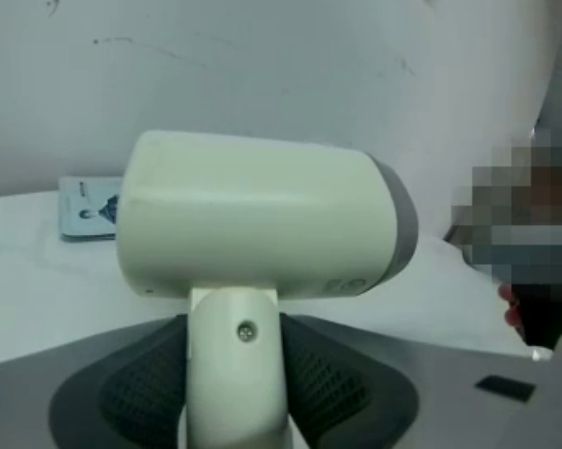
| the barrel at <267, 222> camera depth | 8.3 centimeters |
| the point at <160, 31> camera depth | 20.8 centimeters |
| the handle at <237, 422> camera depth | 7.2 centimeters |
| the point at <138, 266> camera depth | 7.7 centimeters |
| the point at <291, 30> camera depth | 28.3 centimeters |
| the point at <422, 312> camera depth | 32.7 centimeters |
